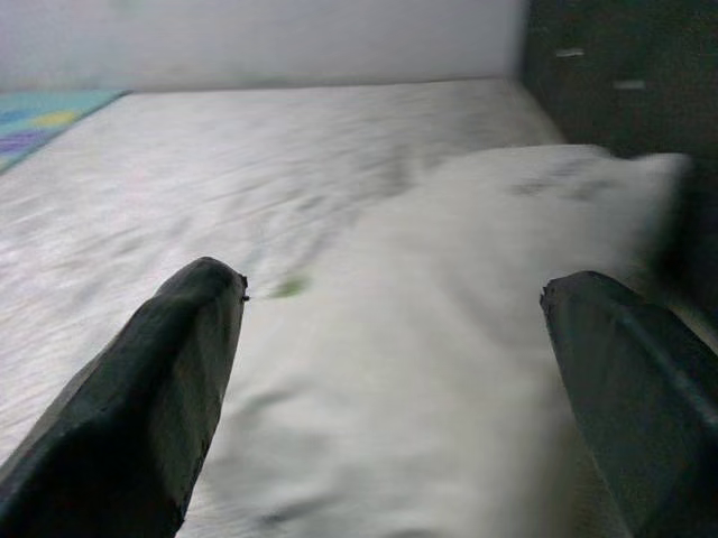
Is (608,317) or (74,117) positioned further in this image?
(74,117)

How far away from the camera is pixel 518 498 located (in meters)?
0.25

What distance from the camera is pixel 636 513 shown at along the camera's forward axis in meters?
0.07

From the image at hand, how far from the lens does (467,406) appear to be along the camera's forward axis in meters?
0.28

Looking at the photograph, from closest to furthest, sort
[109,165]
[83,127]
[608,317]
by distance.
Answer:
1. [608,317]
2. [109,165]
3. [83,127]

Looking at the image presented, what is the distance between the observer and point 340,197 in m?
0.80

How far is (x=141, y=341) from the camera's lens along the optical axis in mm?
66

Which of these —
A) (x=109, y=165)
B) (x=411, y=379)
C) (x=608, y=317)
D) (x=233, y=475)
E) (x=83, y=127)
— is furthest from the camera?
(x=83, y=127)

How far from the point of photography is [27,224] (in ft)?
2.63

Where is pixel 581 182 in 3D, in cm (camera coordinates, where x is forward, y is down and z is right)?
(47.7, -9.1, 23.4)

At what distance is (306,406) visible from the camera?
31.5cm

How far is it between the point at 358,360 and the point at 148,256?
0.50 meters

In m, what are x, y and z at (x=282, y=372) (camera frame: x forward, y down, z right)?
(0.338, 0.077, -0.057)

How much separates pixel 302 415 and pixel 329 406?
0.073 ft

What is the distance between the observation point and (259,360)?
35.7cm

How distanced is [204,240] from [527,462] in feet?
1.94

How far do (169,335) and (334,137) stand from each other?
0.99 metres

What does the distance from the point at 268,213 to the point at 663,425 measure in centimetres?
74.3

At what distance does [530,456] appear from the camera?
25.8cm

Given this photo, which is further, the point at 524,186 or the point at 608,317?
the point at 524,186

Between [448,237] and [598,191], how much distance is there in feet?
0.63

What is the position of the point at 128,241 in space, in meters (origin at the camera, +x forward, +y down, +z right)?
(0.729, -0.043, -0.369)

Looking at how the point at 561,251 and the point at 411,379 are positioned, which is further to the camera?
the point at 561,251
